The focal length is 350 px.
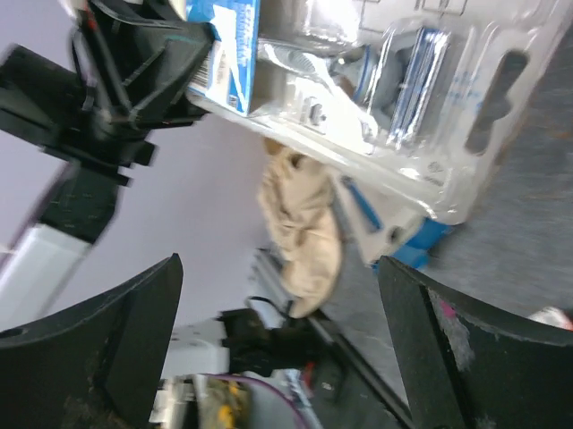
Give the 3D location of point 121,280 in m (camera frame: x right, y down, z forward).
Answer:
(-0.343, 0.136, 0.730)

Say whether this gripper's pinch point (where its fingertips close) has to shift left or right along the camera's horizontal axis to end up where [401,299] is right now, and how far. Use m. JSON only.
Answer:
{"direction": "right", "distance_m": 0.042}

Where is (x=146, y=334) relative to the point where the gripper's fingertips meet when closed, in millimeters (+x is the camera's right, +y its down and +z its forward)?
(-41, 17, -40)

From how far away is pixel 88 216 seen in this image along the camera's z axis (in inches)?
13.24

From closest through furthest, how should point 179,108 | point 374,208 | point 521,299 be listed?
1. point 179,108
2. point 521,299
3. point 374,208

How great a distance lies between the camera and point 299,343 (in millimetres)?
532

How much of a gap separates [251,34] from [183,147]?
0.567 m

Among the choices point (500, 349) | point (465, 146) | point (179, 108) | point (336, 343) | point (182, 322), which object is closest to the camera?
point (500, 349)

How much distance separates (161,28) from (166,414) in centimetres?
144.7

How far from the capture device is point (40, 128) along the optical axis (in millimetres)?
300

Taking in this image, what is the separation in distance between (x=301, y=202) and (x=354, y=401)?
0.301 m

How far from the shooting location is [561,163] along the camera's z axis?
27.1 cm

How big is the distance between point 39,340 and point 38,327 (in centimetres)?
1.4

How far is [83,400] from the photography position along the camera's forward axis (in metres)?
0.076

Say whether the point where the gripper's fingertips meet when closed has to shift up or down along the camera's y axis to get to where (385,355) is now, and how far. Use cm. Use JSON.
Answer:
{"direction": "down", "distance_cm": 14.5}

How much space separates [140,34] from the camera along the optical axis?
9.33 inches

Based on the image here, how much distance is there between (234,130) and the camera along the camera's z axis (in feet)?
2.406

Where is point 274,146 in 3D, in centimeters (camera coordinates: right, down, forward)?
(-2.0, -12.9, 65.1)

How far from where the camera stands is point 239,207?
2.579ft

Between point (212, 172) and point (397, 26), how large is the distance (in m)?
0.637

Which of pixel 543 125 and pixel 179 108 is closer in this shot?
pixel 179 108

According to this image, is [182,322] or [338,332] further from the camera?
[182,322]

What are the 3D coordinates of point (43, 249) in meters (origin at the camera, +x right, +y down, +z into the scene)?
(-0.236, 0.034, 0.339)

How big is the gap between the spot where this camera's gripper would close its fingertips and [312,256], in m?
0.435

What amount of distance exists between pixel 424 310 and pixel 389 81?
0.089 m

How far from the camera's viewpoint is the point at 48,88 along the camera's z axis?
0.285 metres
